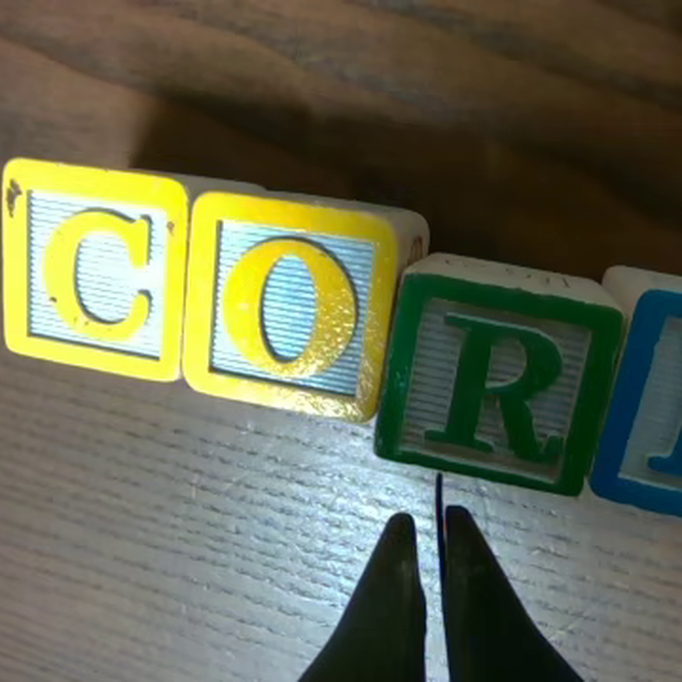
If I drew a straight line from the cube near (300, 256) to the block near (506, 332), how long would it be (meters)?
0.030
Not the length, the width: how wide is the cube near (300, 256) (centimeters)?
2.9
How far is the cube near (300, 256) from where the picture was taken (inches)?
3.3
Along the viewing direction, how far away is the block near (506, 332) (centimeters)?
8.2
